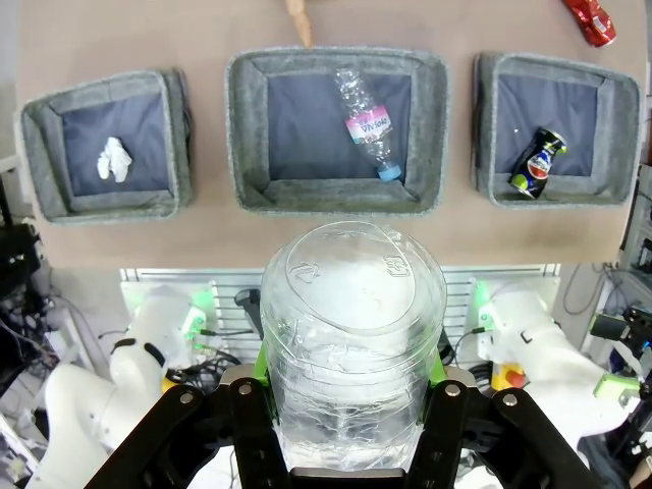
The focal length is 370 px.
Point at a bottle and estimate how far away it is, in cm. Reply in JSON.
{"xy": [368, 122], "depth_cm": 46.8}
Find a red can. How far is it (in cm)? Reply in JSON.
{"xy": [594, 20], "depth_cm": 38.8}
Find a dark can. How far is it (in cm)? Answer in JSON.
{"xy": [531, 173], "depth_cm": 49.8}
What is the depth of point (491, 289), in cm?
79.6
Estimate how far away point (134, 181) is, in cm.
55.0
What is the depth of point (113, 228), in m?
0.59
